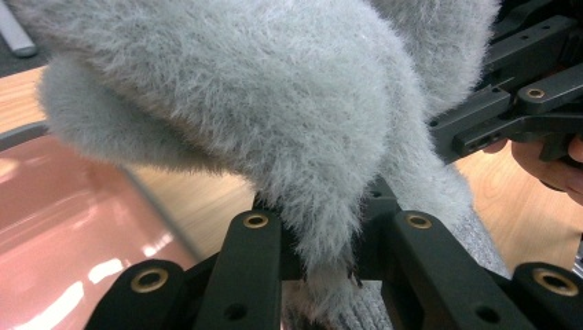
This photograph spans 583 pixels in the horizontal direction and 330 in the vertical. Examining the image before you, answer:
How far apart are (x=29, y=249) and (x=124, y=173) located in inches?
3.71

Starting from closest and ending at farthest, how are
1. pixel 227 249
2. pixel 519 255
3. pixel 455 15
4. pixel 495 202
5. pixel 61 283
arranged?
pixel 227 249 < pixel 455 15 < pixel 61 283 < pixel 519 255 < pixel 495 202

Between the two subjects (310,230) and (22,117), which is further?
(22,117)

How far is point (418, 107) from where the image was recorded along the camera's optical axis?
8.9 cm

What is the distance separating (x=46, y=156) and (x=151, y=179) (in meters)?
0.089

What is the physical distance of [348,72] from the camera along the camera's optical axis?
0.078 metres

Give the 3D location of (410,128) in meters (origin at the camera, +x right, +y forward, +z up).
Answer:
(0.036, 0.090, 0.011)

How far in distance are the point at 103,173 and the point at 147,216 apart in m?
0.061

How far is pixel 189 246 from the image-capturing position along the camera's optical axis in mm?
273

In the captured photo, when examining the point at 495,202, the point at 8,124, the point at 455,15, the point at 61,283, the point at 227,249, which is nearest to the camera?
the point at 227,249

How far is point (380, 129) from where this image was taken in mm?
84

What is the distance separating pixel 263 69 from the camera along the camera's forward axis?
3.22 inches

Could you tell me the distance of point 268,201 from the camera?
8.2 centimetres

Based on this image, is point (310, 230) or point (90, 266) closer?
point (310, 230)

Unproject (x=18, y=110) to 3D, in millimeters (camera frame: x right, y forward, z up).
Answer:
(-285, 309, 57)

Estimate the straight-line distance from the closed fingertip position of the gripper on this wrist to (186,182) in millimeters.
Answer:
227

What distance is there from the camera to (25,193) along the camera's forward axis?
24.0cm

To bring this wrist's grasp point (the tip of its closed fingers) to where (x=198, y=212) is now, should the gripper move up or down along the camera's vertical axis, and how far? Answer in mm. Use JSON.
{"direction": "down", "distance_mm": 39}

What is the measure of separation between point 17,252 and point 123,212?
0.079 m

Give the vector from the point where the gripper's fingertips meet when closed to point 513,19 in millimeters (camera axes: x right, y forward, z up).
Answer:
(85, 13, 70)

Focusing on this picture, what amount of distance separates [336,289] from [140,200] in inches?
10.14

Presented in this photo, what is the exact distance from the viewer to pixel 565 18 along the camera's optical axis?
123mm

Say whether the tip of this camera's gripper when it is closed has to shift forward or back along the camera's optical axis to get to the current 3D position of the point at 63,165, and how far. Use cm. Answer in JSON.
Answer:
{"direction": "forward", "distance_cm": 13.3}

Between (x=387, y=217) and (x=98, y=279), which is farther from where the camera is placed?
(x=98, y=279)

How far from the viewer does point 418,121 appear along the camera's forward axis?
0.294 ft

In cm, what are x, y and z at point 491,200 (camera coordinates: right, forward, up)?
(26.1, 38.8, -4.5)

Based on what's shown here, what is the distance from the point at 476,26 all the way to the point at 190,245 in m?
0.263
